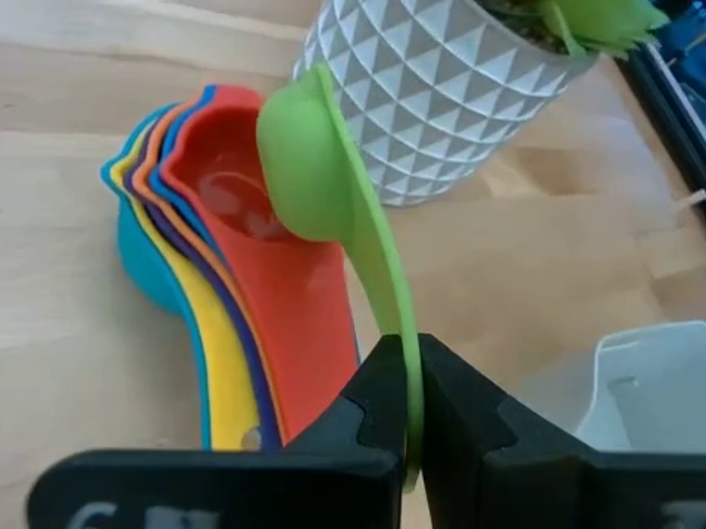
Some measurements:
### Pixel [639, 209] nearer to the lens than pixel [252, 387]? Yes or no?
No.

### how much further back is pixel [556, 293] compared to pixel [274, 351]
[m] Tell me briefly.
0.197 m, approximately.

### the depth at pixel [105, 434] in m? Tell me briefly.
Estimated at 0.177 m.

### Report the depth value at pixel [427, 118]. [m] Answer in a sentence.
It's about 0.231 m away.

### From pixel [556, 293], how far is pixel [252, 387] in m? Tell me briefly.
About 0.269 m.

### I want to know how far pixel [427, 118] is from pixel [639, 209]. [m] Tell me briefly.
0.352 m or so.

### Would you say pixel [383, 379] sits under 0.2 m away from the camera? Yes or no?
Yes.

